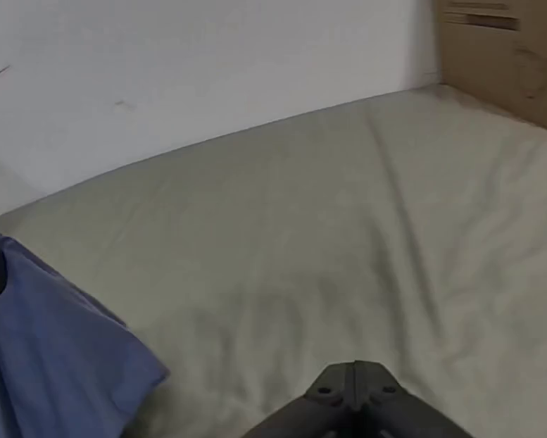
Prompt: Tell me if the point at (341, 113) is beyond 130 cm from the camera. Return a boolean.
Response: False

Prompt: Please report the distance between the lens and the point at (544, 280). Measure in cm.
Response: Around 35.2 cm

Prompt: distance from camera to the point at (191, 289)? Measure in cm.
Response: Around 51.7 cm

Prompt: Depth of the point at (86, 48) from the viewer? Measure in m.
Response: Around 0.961 m

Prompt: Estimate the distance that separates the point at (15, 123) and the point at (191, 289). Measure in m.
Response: Around 0.905 m

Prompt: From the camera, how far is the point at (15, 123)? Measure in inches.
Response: Around 40.2 in

